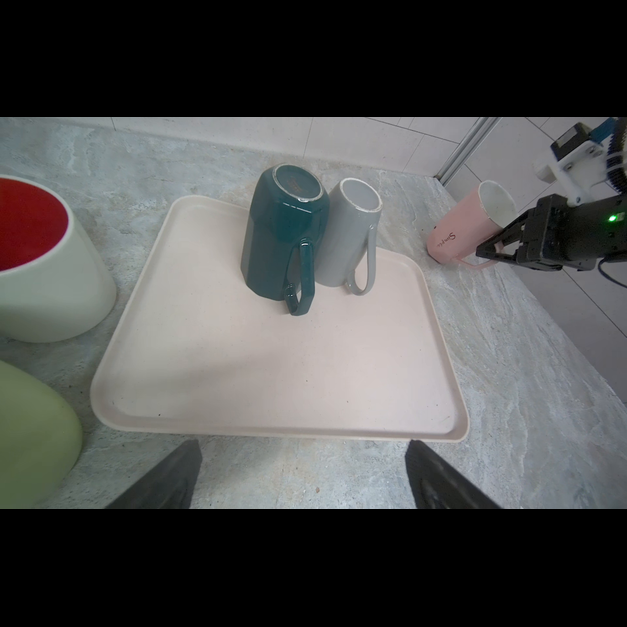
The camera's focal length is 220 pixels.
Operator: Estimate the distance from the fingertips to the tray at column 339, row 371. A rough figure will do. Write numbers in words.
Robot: Sixteen centimetres.
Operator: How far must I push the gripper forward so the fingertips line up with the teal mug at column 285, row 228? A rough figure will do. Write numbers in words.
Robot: Fifteen centimetres.
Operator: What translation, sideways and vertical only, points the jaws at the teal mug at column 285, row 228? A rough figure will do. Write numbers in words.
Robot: Left: one centimetre; up: seven centimetres.
